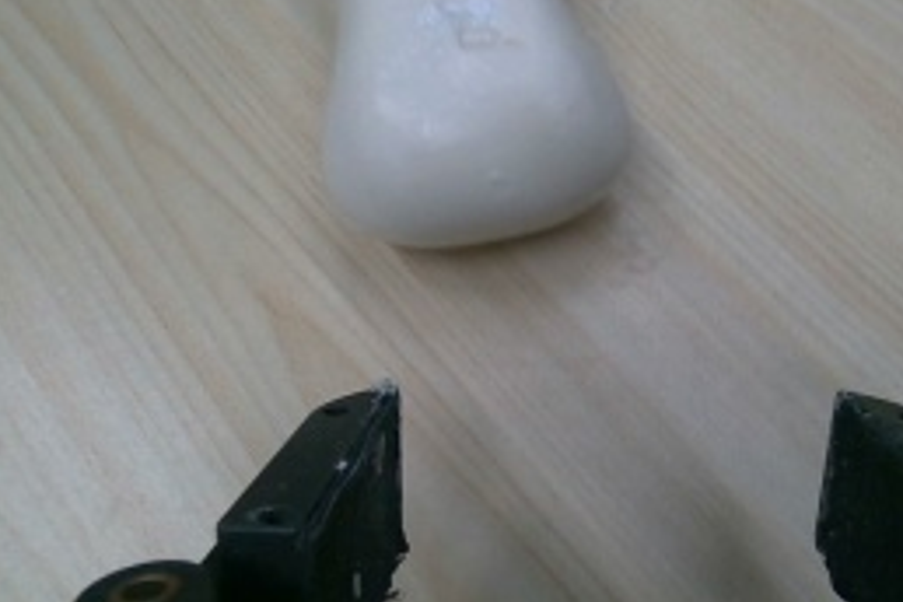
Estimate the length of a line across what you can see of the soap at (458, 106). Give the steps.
Physical span ≈ 4.8 cm
Edges: (327, 106), (624, 106)
Span in pixels = 624 - 327 = 297 px
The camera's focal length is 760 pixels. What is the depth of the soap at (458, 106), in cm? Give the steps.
Distance = focal length · physical span / span in pixels = 760 · 4.8 / 297 = 12.3 cm
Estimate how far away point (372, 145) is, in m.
0.117
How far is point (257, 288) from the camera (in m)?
0.139
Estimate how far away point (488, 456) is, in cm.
13.0
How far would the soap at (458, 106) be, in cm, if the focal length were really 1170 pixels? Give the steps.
Distance = focal length · physical span / span in pixels = 1170 · 4.8 / 297 = 18.9 cm
